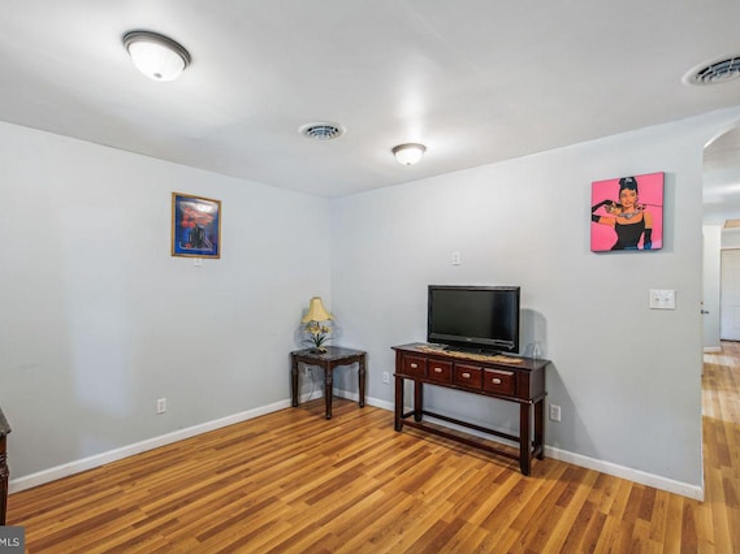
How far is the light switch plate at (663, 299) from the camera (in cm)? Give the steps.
Endpoints: (648, 300), (675, 300)
Real size ≈ 17.2 cm
Size in the image = 675 - 648 = 27 px
Focal length ≈ 390 px
Distance from the camera = focal length · real size / size in the image = 390 · 17.2 / 27 = 248.4 cm
